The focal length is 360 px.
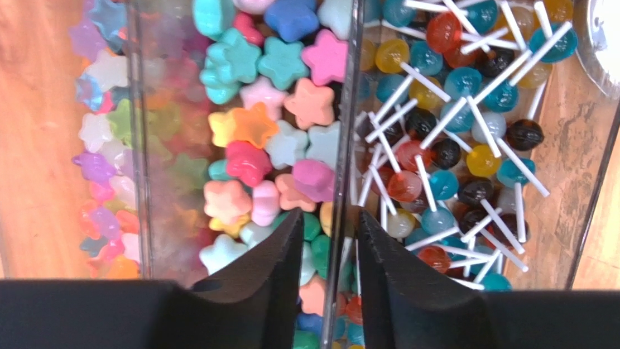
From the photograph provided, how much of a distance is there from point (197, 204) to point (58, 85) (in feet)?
0.375

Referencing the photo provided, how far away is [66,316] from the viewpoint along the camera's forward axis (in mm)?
34

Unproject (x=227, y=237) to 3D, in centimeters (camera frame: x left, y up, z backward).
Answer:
(4.4, -3.4, -20.1)

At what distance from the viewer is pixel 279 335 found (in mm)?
81

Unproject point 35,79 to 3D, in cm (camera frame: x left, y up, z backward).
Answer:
(16.1, 5.6, -22.2)

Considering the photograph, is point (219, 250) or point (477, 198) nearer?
point (477, 198)

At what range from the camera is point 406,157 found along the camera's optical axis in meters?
0.148

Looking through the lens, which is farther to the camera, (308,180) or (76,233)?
(76,233)

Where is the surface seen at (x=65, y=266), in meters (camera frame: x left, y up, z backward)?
(0.164, -0.062, -0.252)

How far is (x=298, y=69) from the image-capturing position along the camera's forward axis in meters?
0.164

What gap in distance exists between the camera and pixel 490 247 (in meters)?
0.158

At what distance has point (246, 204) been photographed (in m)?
0.186

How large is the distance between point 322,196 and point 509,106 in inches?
3.43

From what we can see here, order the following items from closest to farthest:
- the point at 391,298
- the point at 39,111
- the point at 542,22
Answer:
1. the point at 391,298
2. the point at 542,22
3. the point at 39,111

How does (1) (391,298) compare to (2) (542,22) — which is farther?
(2) (542,22)

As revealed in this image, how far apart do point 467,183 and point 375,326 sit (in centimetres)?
9.3

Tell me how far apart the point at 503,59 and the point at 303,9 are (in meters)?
0.085

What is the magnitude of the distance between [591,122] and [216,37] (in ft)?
0.549

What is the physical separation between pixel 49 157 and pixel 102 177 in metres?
0.057

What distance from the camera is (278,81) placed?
167 mm

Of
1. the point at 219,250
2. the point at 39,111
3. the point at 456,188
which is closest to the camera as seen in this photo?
the point at 456,188

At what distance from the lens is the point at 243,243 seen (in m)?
0.197

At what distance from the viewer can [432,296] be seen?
67 mm
